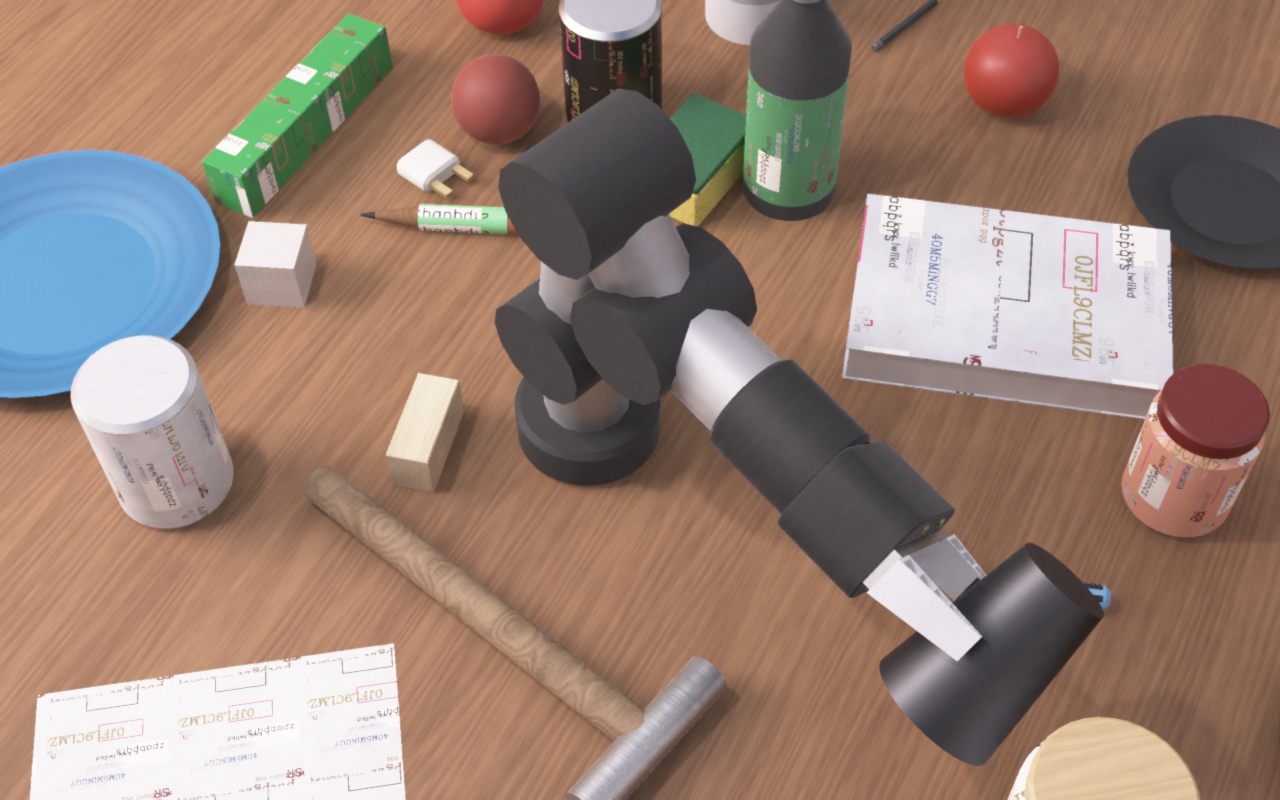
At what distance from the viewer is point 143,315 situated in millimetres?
1116

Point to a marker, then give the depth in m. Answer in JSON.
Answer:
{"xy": [449, 218], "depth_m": 1.155}

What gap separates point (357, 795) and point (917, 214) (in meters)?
0.548

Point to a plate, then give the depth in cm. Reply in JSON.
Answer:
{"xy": [1212, 187], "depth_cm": 118.1}

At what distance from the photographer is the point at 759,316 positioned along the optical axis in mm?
1117

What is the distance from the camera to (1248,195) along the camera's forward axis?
1.176m

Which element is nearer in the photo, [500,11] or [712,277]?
[712,277]

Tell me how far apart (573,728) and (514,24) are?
1.958 feet

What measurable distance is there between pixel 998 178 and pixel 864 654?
417 mm

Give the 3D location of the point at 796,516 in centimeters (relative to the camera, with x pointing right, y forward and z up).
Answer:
(8.1, 82.8, -6.0)

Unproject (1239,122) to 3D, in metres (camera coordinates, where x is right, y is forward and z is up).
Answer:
(0.450, 1.206, 0.208)

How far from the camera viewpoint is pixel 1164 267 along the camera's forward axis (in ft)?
3.597

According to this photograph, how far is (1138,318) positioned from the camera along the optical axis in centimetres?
106.9

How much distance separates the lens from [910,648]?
2.739 ft

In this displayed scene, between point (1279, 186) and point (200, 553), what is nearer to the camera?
point (200, 553)

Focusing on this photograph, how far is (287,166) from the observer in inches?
47.02

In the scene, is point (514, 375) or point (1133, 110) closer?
point (514, 375)

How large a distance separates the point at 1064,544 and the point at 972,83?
38.7 centimetres

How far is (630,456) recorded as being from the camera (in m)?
1.018
